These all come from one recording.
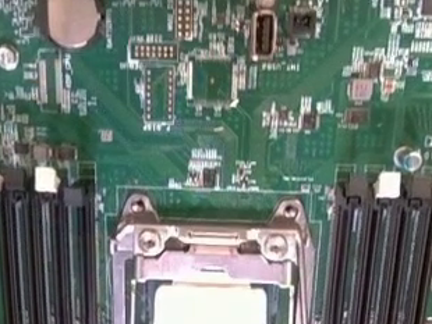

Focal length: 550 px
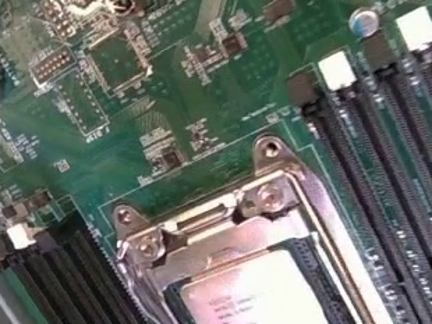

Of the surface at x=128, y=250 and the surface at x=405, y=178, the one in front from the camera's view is the surface at x=405, y=178.
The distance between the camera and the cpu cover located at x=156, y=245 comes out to 0.180 m.
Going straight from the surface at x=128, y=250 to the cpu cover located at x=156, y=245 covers 0.013 m.
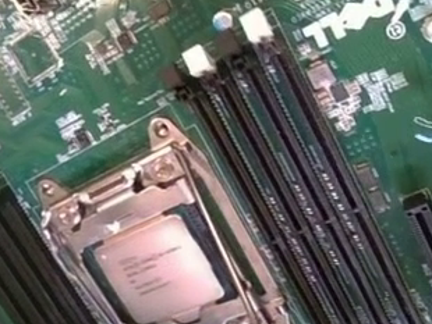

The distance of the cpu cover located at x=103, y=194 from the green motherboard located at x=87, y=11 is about 0.065 m.
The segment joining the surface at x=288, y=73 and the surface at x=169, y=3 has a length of 0.045 m.
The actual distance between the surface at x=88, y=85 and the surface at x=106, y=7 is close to 0.028 m.
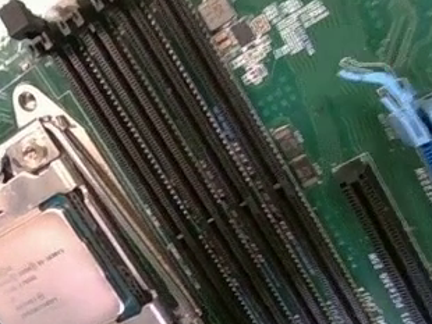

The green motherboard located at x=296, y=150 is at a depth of 0.143 m.
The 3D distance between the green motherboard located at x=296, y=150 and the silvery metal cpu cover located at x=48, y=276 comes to 0.080 m.
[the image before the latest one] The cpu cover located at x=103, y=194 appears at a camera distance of 0.205 m.
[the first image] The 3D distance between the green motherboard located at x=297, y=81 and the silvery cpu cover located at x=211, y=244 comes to 0.065 m.
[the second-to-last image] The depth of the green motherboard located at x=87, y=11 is 0.190 m.
